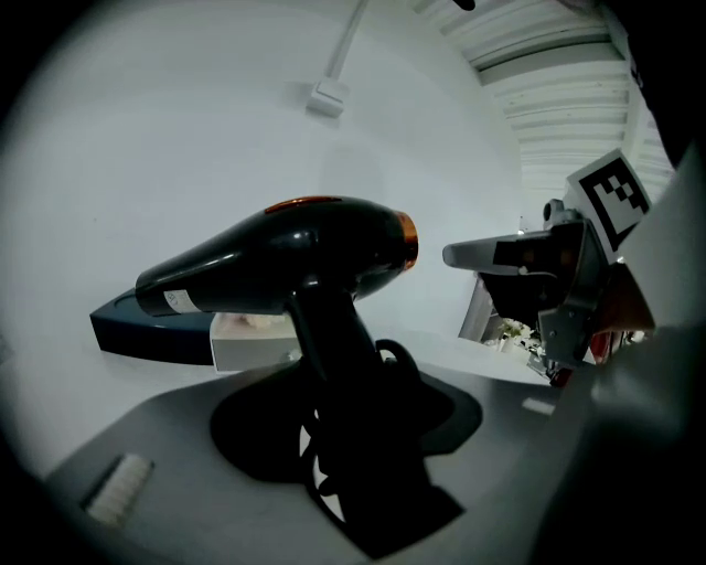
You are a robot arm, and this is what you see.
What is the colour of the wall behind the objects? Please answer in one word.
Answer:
White
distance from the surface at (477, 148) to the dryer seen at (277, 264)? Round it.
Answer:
Roughly 1.11 meters in a straight line.
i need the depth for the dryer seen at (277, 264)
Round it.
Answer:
About 0.10 meters from the camera.
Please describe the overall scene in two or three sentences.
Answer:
A hair dryer is positioned upright in the centre of the view, above a grey surface and in front of a plain wall. Two box-like objects are behind it on the left, and part of a mechanical gripper with a patterned square marker is on the right. A ribbed, pale ceiling or roof is visible at the upper right.
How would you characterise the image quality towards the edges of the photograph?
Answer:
Dark, distorted and somewhat blurred
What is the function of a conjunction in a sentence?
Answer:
A conjunction connects words, phrases or clauses.
